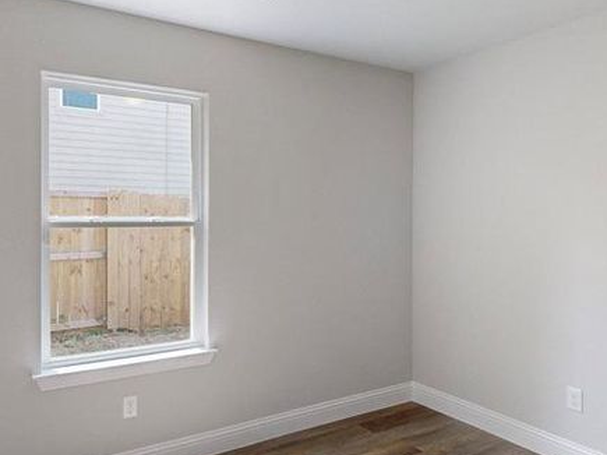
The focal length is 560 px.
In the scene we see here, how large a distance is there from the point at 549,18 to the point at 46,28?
8.79 ft

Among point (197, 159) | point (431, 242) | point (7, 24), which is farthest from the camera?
point (431, 242)

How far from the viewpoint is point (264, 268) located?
3620 mm

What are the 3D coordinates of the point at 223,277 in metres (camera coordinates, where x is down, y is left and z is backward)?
(0.30, 0.47, -3.47)

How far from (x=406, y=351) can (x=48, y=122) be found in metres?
2.89

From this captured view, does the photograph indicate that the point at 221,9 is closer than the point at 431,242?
Yes

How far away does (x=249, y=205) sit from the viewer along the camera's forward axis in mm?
3550

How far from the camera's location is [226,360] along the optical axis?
349 centimetres

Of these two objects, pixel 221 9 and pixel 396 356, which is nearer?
pixel 221 9

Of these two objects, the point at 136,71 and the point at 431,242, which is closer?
the point at 136,71

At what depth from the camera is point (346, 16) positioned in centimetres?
309

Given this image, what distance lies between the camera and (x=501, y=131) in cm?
353

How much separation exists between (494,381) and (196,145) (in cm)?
241

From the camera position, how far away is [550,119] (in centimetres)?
322

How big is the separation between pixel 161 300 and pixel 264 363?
2.52ft

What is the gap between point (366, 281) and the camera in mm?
4066

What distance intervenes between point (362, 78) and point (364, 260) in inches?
51.4

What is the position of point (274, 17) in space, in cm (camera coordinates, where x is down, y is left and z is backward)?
(-118, 15, -313)

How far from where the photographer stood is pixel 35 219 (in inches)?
115

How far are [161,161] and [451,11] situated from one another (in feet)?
6.04

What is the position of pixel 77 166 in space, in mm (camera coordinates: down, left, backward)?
(-328, 1188, -3100)

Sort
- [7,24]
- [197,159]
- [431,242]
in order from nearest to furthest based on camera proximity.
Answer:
[7,24], [197,159], [431,242]

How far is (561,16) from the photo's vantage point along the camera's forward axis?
9.81ft
